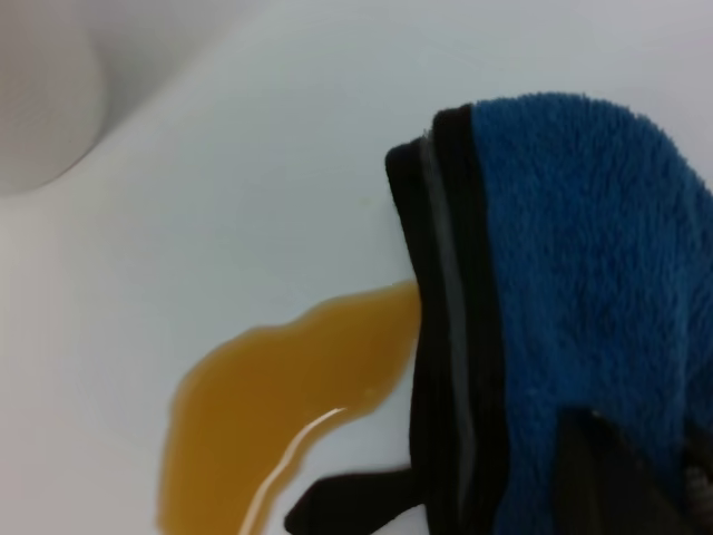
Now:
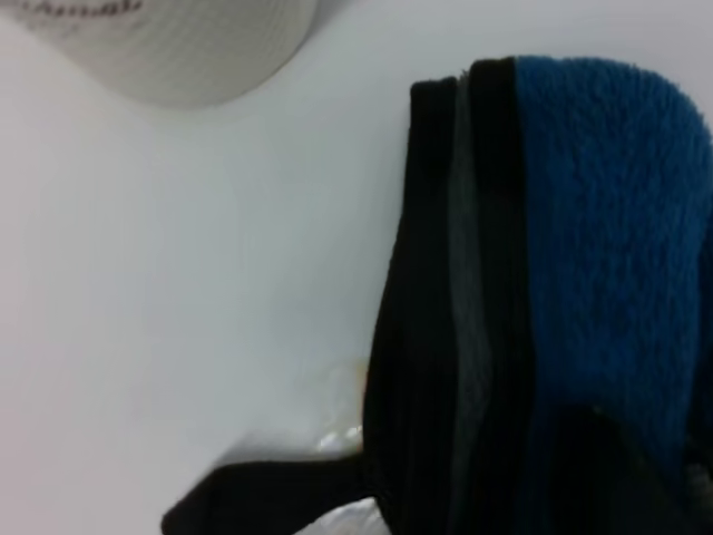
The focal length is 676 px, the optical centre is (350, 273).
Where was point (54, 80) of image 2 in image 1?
out of view
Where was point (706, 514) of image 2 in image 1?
on the gripper
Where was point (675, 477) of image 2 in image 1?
on the gripper
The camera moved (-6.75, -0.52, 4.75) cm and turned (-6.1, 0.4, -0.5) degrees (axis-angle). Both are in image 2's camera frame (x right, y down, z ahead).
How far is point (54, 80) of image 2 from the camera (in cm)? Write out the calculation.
In image 1: out of view, so can't triangulate
Depth by eye ≈ 14.5 cm
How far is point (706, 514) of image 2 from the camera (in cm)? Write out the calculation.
In image 1: it moves with the camera, so can't triangulate
Depth by eye ≈ 10.5 cm
